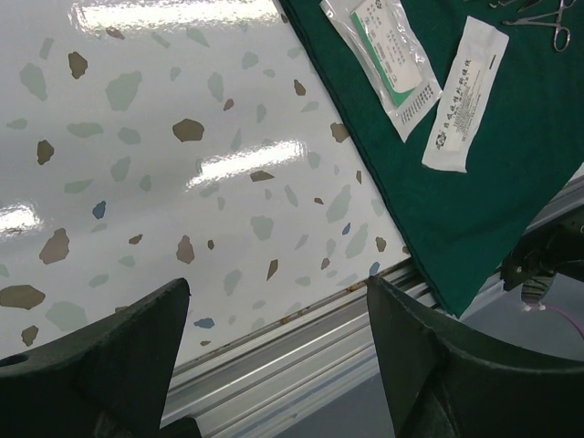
From the end effector fingertips to the scissors seen at column 567, row 34 it is 44 cm.
